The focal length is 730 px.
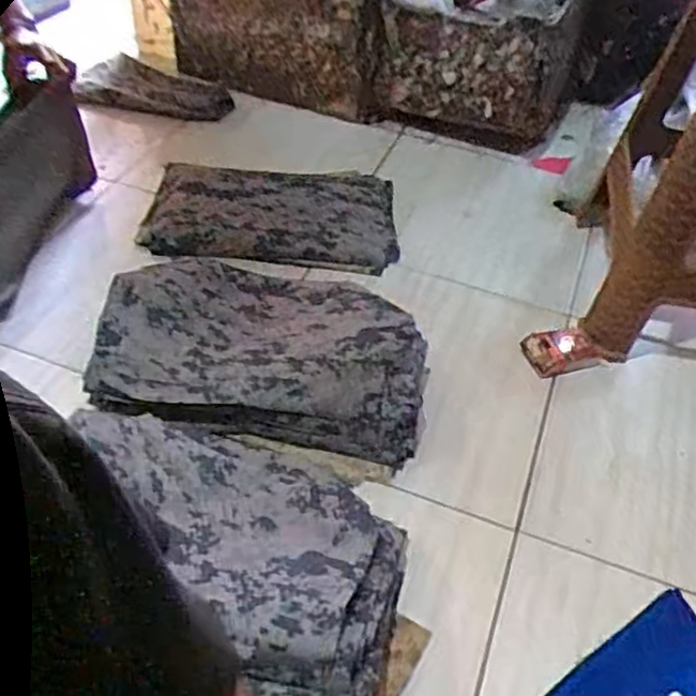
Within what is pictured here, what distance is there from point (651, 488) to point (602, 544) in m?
0.111

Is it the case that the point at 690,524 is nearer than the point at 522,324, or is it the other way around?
the point at 690,524

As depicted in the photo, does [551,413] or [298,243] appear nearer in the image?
[551,413]

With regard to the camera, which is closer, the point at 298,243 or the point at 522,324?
the point at 522,324

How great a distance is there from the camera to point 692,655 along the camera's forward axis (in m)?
0.714

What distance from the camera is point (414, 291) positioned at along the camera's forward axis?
3.702ft

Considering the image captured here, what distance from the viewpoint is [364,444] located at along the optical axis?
89.4 cm

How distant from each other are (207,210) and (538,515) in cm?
75.5

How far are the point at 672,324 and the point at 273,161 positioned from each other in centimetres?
97.2

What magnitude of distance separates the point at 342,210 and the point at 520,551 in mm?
669

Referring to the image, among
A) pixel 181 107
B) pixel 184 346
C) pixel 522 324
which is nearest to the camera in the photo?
pixel 184 346

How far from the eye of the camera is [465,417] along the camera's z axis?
995 millimetres

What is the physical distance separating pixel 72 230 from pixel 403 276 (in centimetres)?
57.4

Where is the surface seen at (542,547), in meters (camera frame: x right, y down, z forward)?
(0.226, 0.232, 0.842)

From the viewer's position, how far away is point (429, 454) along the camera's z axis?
955mm

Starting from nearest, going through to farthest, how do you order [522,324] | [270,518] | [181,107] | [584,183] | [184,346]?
[270,518]
[184,346]
[522,324]
[584,183]
[181,107]

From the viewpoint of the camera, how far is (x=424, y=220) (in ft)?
4.196

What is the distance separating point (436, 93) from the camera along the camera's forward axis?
147.5cm

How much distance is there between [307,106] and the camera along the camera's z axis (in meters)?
1.667

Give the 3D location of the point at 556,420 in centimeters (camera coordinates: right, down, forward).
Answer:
(28.3, 9.8, 98.5)

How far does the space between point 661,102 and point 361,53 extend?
62.5 centimetres

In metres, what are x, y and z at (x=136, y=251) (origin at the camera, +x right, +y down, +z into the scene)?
(-0.361, -0.165, 1.237)

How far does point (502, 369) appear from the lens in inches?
41.08
